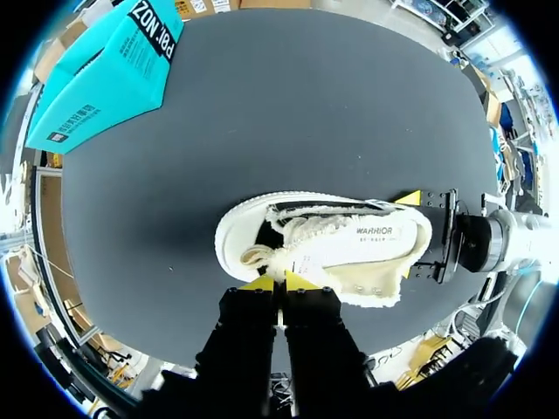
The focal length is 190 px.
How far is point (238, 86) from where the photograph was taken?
0.683 ft

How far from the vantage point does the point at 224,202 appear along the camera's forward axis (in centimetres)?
21.2

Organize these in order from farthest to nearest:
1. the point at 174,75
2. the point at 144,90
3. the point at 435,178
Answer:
the point at 435,178
the point at 174,75
the point at 144,90

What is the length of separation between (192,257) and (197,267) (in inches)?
0.60

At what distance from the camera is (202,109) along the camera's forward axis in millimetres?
207

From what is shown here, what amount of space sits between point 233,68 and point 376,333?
485 mm

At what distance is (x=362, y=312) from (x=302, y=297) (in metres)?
0.22

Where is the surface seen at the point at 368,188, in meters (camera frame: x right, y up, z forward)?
(0.113, 0.020, 0.221)

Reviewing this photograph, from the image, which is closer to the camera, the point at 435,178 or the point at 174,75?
the point at 174,75

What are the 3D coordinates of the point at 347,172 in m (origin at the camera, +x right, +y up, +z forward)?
(0.083, 0.040, 0.219)

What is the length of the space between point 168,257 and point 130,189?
11.6 cm

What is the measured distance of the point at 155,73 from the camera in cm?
16.3

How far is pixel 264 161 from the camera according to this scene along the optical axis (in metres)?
0.21

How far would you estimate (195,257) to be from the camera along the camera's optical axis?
0.696 ft

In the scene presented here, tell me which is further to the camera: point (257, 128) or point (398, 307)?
point (398, 307)

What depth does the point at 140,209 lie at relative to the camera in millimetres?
206

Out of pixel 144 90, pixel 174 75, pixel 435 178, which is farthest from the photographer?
pixel 435 178

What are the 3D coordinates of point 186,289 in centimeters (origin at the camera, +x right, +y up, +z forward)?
(-13.1, -11.8, 21.3)

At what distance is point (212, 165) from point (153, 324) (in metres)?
0.29

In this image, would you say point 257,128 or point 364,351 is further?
point 364,351

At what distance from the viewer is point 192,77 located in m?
0.20

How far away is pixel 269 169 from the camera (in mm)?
214

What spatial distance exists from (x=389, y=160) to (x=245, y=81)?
22.7 centimetres
